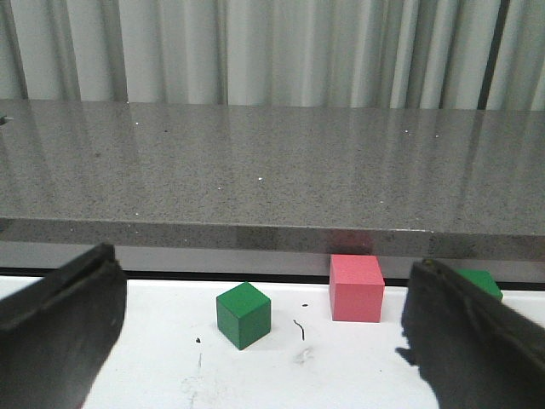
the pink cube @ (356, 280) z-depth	51.1 centimetres
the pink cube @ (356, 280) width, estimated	6.5 centimetres
